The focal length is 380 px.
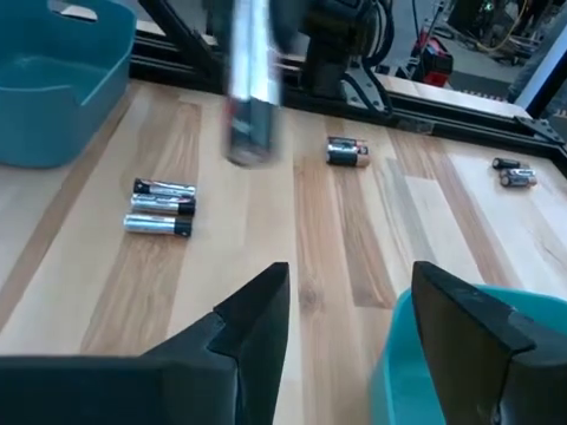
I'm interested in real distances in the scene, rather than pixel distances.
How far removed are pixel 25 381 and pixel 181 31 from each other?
1.509 ft

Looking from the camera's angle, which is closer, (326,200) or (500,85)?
(326,200)

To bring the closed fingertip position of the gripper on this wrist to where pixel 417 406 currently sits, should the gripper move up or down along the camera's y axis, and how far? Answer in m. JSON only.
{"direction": "down", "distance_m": 0.106}

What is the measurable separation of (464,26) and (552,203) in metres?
4.562

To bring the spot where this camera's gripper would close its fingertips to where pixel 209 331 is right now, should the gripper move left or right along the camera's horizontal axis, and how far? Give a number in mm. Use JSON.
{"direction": "left", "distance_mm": 32}

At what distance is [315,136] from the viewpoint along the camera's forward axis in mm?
458

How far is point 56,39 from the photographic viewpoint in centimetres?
43.6

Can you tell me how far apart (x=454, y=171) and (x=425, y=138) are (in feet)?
0.232

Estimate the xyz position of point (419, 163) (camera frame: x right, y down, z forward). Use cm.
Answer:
(16.9, -6.1, 46.2)

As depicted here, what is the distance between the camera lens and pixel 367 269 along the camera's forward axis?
320 mm

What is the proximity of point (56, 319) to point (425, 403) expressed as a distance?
0.783 feet

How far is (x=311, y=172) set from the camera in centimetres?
40.3

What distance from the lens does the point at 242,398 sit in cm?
6.5

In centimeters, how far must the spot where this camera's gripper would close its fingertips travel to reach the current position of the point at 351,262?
21.9

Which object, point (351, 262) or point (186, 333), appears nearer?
point (186, 333)

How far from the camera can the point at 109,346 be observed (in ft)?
0.776

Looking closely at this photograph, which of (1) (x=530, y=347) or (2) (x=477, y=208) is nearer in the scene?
(1) (x=530, y=347)

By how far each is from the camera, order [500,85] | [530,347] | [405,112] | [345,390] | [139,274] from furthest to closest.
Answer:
[500,85] > [405,112] > [139,274] > [345,390] > [530,347]

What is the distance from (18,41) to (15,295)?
32.1 centimetres

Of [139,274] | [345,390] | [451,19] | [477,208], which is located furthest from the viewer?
[451,19]

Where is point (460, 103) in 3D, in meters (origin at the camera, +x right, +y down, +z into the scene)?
(0.287, -0.178, 0.602)

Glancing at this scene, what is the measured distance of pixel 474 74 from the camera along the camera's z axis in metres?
3.279

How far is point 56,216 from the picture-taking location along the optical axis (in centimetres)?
29.9

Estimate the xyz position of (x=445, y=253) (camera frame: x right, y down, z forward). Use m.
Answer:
(0.155, 0.039, 0.354)

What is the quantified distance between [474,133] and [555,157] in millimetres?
140

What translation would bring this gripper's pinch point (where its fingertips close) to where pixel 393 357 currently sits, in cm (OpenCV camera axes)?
(5.3, 7.5, 13.4)

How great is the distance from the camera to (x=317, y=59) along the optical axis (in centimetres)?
47.6
